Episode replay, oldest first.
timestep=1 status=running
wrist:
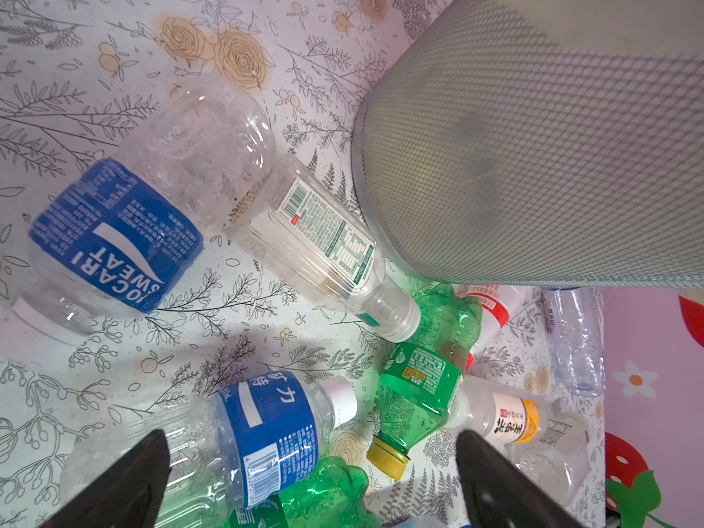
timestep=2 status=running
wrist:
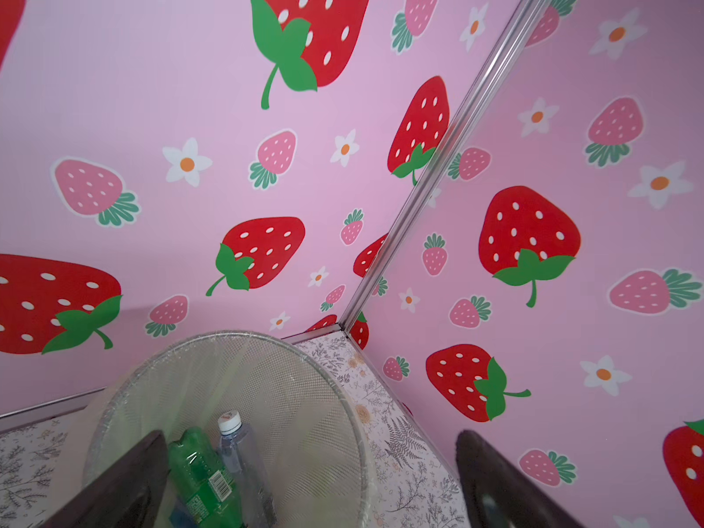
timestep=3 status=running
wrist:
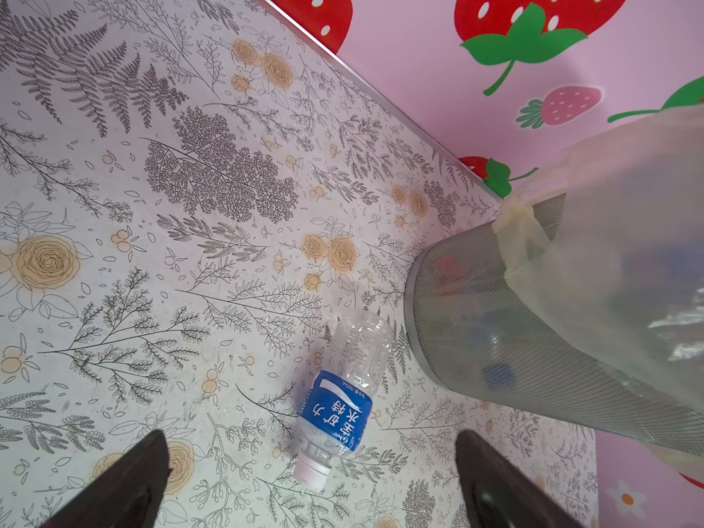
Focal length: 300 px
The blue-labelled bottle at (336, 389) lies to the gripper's right.
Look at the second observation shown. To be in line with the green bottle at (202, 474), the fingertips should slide 15.1 centimetres left.
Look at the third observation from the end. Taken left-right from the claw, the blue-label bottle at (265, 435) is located 2.6 centimetres left.
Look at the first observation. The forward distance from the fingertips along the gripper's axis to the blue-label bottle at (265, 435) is 4.8 centimetres.
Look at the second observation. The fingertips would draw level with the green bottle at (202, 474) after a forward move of 18.8 centimetres.
